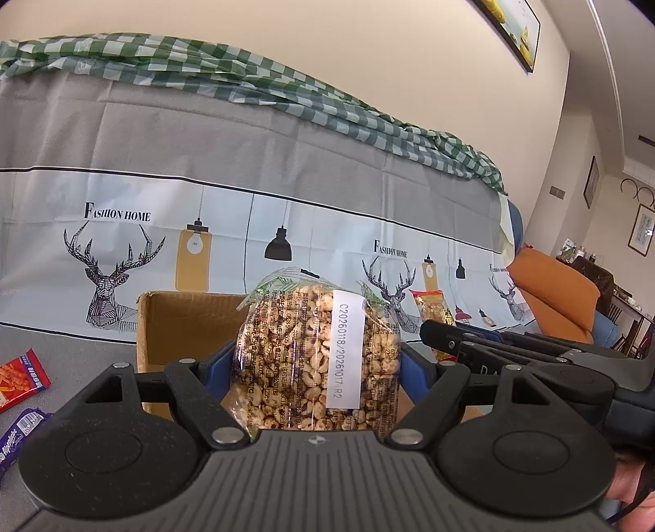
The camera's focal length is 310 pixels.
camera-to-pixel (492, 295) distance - 961 millimetres
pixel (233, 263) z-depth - 549 millimetres
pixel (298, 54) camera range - 632 millimetres
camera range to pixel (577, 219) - 2305 millimetres
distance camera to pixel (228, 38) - 536 millimetres
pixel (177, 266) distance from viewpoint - 490 millimetres
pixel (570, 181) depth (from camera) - 2008 millimetres
